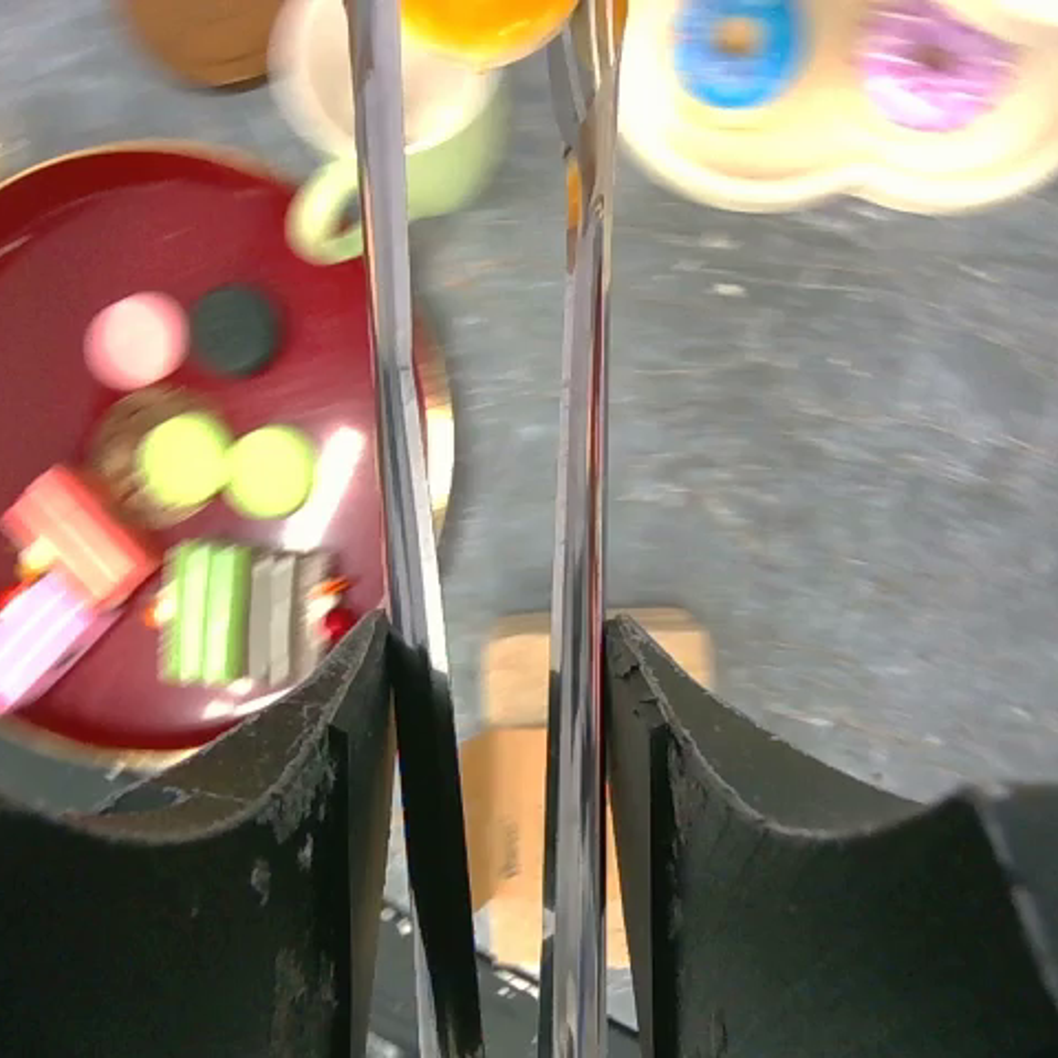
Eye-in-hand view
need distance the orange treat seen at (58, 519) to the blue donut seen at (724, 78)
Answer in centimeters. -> The orange treat seen at (58, 519) and the blue donut seen at (724, 78) are 37.5 centimeters apart.
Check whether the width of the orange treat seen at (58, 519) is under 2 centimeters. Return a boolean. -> false
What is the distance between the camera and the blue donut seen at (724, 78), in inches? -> The range from the camera to the blue donut seen at (724, 78) is 15.4 inches.
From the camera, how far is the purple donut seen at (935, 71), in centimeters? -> The purple donut seen at (935, 71) has a depth from the camera of 38.4 centimeters.
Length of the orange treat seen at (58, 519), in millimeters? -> Based on the photo, the length of the orange treat seen at (58, 519) is estimated at 70 millimeters.
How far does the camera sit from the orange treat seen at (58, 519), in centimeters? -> The distance between the lens and the orange treat seen at (58, 519) is 41.6 centimeters.
